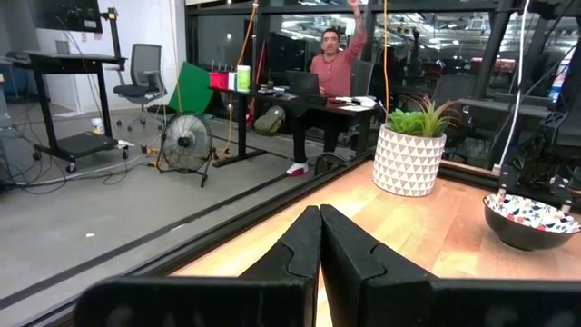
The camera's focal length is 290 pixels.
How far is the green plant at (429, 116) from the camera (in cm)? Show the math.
Actual span ≈ 11.9 cm
Edge pixels: (392, 113), (452, 119)
Apparent span = √((452 - 392)² + (119 - 113)²) = 60 px
Depth = focal length × actual span / apparent span = 290 × 11.9 / 60 = 57.5 cm
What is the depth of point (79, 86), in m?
3.539
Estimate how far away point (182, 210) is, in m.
2.058
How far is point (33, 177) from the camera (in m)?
2.334
